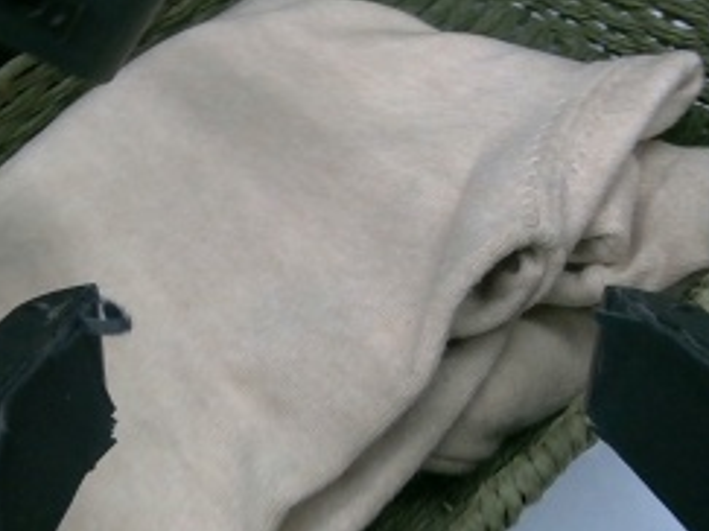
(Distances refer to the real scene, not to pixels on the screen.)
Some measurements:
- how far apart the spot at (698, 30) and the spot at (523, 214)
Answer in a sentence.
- Going straight from the spot at (698, 30) to the spot at (523, 214) covers 12.7 centimeters.
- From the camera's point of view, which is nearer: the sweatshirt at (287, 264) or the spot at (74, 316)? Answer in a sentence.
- In the depth comparison of the sweatshirt at (287, 264) and the spot at (74, 316), the closer one is the spot at (74, 316).
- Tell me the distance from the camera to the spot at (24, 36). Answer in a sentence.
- The distance from the camera to the spot at (24, 36) comes out to 10.7 centimeters.
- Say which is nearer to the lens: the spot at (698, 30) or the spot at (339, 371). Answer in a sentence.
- Of the spot at (339, 371) and the spot at (698, 30), the one nearer the lens is the spot at (339, 371).
